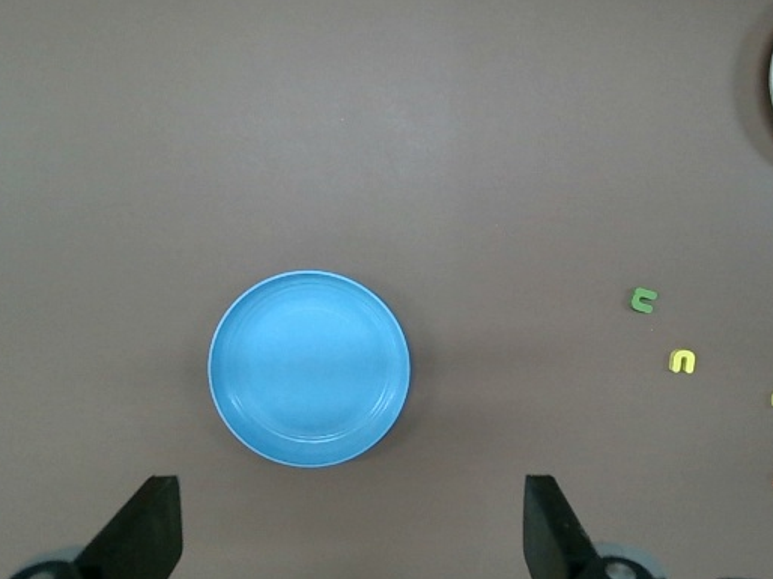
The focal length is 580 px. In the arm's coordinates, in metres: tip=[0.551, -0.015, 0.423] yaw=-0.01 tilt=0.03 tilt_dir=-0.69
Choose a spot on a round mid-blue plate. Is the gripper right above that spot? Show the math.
Round mid-blue plate: at (307, 351)
Spot straight below the gripper: (371, 283)
Gap right in the picture ≈ -0.066 m
Gap up in the picture ≈ -0.067 m
Picture right, in the arm's axes = (cos(yaw), sin(yaw)) = (cos(-0.01), sin(-0.01)) = (1.000, -0.010)
Picture up, in the arm's axes = (-sin(yaw), cos(yaw)) = (0.010, 1.000)
Move = gap right × picture right + gap up × picture up = -0.066 × (1.000, -0.010) + (-0.067) × (0.010, 1.000) = (-0.067, -0.066) m
Goal = tip + move = (0.551, -0.015) + (-0.067, -0.066) = (0.484, -0.081) m
Length of the move = √((-0.067)² + (-0.066)²) = 0.094 m
Lined up (within 0.02 m)? 0.094 ≥ 0.02, so no
